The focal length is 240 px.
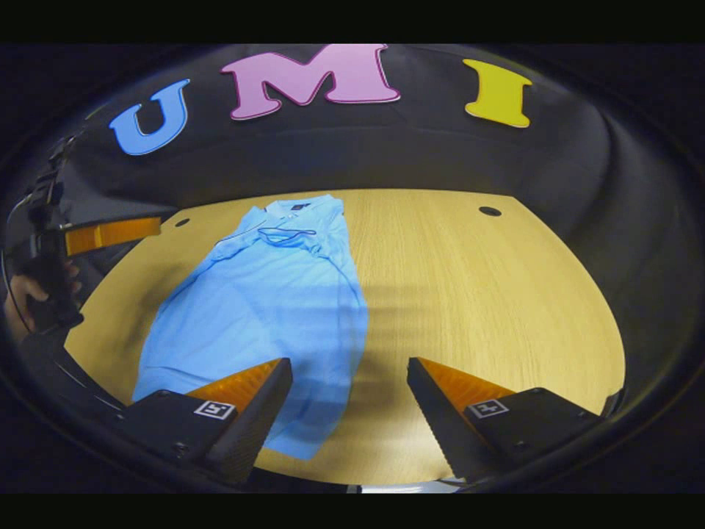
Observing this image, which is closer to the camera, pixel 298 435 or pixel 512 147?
pixel 298 435

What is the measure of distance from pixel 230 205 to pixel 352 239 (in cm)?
48.4

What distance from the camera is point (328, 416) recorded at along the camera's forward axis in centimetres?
17.5

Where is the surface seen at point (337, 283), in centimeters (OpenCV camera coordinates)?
(-2.2, 3.1, 33.7)

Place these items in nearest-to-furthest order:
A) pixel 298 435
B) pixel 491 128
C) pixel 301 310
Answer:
pixel 298 435, pixel 301 310, pixel 491 128

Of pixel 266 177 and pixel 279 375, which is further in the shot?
pixel 266 177

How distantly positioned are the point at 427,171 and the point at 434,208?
14.5cm

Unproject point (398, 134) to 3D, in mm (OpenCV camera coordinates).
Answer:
(114, -361, 487)

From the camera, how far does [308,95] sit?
391mm

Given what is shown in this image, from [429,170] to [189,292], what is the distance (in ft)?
2.129

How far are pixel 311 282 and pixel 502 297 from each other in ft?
0.928

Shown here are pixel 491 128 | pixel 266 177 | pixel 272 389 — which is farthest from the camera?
pixel 266 177

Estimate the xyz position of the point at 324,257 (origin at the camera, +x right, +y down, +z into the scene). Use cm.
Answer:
(-4.8, -1.4, 39.6)

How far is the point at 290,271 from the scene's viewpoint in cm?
37.2

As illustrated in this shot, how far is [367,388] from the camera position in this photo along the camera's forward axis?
200 millimetres

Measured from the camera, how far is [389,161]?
55.9cm

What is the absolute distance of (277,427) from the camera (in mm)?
162

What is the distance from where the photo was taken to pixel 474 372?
0.197 meters

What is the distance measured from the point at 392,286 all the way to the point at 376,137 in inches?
16.78

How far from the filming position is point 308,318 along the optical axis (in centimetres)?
28.4

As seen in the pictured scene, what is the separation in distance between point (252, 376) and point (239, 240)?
416 millimetres

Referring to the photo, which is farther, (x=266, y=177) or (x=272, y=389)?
(x=266, y=177)

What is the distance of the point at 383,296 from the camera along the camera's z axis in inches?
12.13
